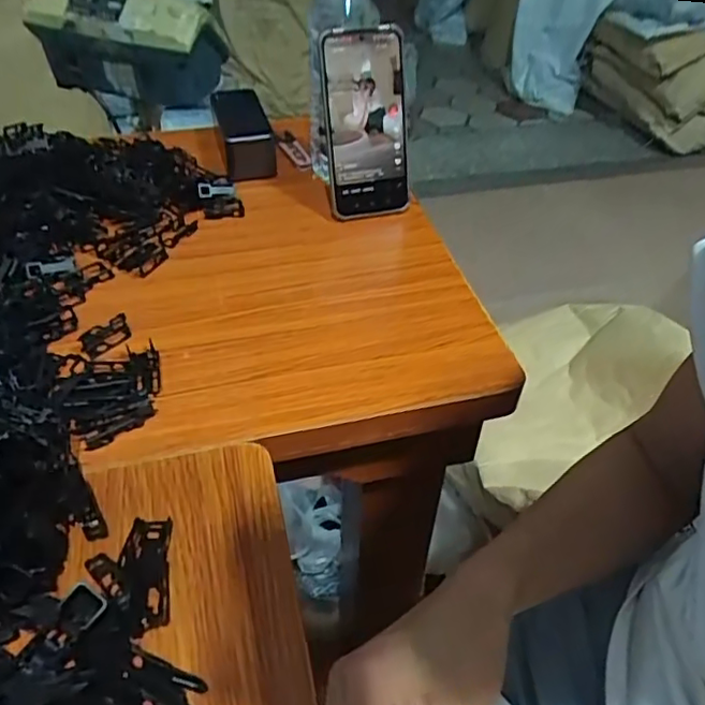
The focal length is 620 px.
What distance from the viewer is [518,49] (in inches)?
81.51

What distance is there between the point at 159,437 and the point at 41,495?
0.09 meters

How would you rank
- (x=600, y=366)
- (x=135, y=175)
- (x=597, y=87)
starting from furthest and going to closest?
(x=597, y=87) > (x=600, y=366) > (x=135, y=175)

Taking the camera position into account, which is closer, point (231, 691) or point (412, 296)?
point (231, 691)

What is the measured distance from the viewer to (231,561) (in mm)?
360

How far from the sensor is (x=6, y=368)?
0.40 m

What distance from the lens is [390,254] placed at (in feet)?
1.89

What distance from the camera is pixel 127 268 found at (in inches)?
21.31

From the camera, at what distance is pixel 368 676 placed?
0.835ft

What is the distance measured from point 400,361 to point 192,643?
244 millimetres

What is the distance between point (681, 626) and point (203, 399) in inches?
12.63

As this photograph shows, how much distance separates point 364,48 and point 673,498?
0.44 meters

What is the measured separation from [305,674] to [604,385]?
0.79 metres

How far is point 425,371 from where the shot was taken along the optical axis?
18.53 inches

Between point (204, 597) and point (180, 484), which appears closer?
point (204, 597)

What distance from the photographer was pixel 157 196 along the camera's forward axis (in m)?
0.60

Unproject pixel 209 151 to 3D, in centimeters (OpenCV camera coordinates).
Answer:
(-17.4, -24.5, 76.0)

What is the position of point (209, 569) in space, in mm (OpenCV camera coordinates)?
(-81, 124, 355)

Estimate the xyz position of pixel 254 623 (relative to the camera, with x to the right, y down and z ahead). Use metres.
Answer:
(-0.053, 0.147, 0.336)

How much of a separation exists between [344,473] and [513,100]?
2.02m

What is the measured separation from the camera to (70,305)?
506mm

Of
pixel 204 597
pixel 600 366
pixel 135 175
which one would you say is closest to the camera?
pixel 204 597
